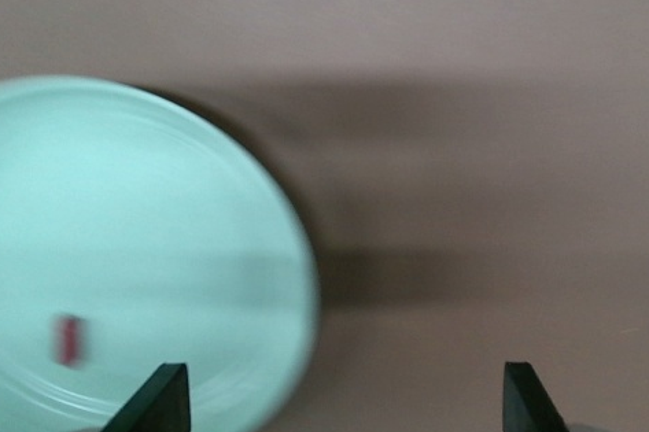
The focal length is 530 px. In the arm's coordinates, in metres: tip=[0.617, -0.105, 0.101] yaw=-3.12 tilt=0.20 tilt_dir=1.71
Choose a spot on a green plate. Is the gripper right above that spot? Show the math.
Green plate: at (118, 207)
Spot straight below the gripper: (355, 234)
Offset right in the picture: about -0.114 m
Offset up in the picture: about 0.019 m
Picture right, in the arm's axes = (cos(yaw), sin(yaw)) = (cos(-3.12), sin(-3.12)) = (-1.000, -0.022)
Picture up, in the arm's axes = (-sin(yaw), cos(yaw)) = (0.022, -1.000)
Move = offset right * picture right + offset up * picture up = -0.114 * (-1.000, -0.022) + 0.019 * (0.022, -1.000) = (0.114, -0.016) m
Goal = tip + move = (0.617, -0.105) + (0.114, -0.016) = (0.731, -0.121) m
Distance to move = sqrt(0.114^2 + (-0.016)^2) = 0.115 m
Lined up (within 0.02 m)? 0.115 >= 0.02, so no
